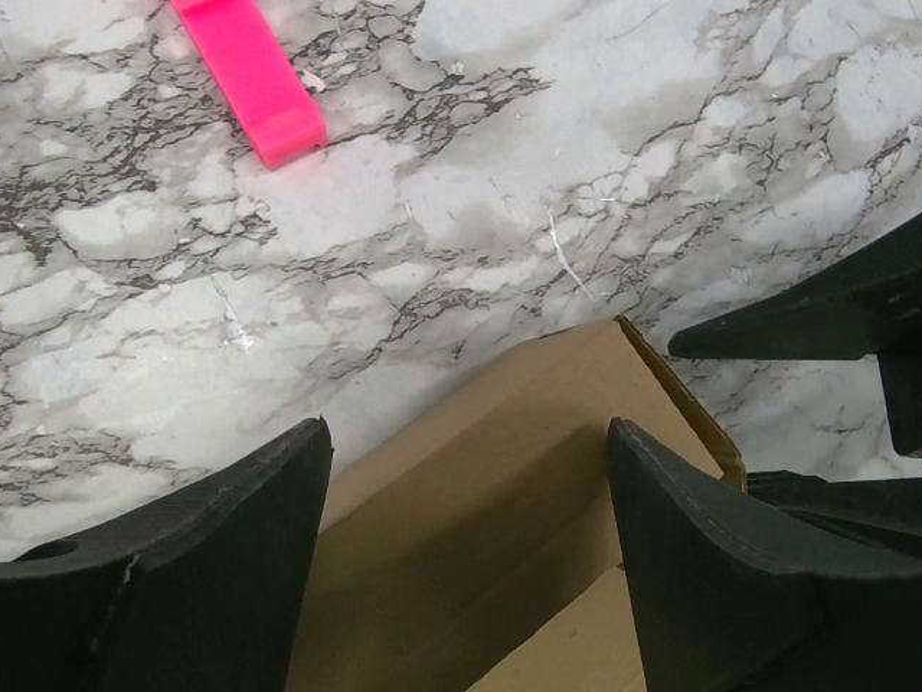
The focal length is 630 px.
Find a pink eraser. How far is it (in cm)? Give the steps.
Location: (277, 111)
Opposite edges: (221, 88), (284, 52)
Apparent span = √((284 - 221)² + (88 - 52)²) = 73 px
True span ≈ 2.5 cm
Distance = focal length · true span / apparent span = 630 · 2.5 / 73 = 21.6 cm
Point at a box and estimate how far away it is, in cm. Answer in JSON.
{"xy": [467, 539], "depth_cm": 14.1}
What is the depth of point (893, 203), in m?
0.297
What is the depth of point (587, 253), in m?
0.255
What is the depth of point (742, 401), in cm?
27.3
